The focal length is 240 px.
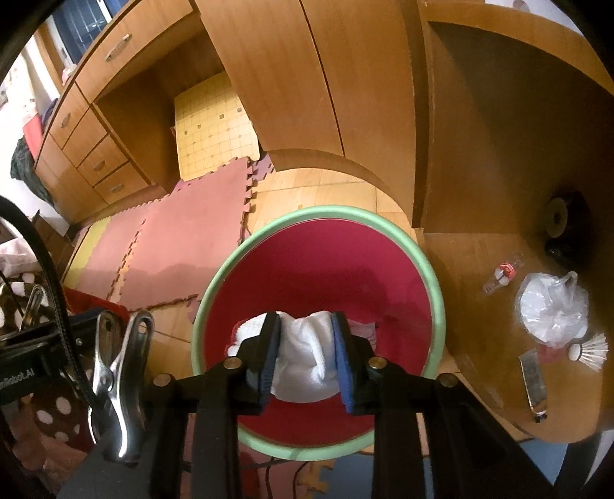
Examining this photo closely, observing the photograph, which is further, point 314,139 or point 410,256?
point 314,139

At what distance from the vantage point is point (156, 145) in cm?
88.3

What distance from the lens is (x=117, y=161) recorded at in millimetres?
783

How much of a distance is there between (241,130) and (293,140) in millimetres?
363

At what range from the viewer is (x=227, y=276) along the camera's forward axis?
271mm

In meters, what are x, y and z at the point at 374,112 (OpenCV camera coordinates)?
(0.119, -0.250, 0.332)

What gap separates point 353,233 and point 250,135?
781 mm

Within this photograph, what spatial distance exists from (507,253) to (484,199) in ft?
0.364

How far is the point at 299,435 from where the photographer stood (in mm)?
162

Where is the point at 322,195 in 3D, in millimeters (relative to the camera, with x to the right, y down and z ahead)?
(53, -184, 659)

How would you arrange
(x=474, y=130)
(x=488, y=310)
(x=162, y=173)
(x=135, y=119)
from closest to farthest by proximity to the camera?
(x=474, y=130) → (x=488, y=310) → (x=135, y=119) → (x=162, y=173)

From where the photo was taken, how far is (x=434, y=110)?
18.9 centimetres

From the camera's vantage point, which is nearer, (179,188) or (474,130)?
(474,130)

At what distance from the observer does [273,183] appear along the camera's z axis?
760 millimetres

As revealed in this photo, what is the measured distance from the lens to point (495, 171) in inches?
8.85

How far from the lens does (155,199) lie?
3.361ft

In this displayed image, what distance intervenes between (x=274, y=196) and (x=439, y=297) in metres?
0.625

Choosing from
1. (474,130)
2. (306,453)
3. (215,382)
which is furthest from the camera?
(474,130)

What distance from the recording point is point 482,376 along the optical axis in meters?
0.226

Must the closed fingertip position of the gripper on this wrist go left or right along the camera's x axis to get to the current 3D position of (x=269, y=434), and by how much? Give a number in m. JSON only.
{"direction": "left", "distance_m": 0.029}

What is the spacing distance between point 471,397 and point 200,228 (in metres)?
0.797

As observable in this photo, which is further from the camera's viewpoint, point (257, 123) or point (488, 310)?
point (257, 123)

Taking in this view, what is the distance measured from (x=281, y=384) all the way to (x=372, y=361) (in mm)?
53

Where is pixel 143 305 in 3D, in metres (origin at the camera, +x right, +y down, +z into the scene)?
(-0.524, 0.147, 0.643)

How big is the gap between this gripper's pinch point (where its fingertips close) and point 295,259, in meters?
0.190

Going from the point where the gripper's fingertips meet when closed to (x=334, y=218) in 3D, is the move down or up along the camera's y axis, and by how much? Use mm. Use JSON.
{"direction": "up", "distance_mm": 82}

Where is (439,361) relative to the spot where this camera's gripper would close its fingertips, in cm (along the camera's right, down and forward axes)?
(10.7, 4.3, 2.6)
